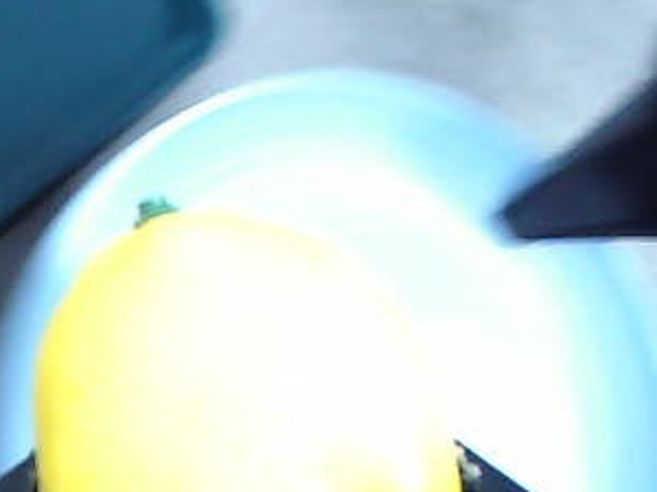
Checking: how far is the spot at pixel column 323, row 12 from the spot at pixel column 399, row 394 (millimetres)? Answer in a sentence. The distance separating the spot at pixel column 323, row 12 and the spot at pixel column 399, row 394 is roughly 360 mm.
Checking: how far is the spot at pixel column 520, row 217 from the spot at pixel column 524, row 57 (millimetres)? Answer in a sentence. The distance separating the spot at pixel column 520, row 217 and the spot at pixel column 524, row 57 is roughly 169 mm.
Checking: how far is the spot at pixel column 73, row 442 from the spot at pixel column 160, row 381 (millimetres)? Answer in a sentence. The distance separating the spot at pixel column 73, row 442 and the spot at pixel column 160, row 381 is roughly 12 mm.
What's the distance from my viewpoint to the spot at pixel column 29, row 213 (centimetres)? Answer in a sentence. The camera is separated from the spot at pixel column 29, row 213 by 35.0 cm.
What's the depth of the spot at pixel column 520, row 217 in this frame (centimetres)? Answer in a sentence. The spot at pixel column 520, row 217 sits 32.8 cm from the camera.
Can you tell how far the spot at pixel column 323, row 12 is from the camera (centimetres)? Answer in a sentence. Along the camera's viewing axis, the spot at pixel column 323, row 12 is 44.5 cm out.
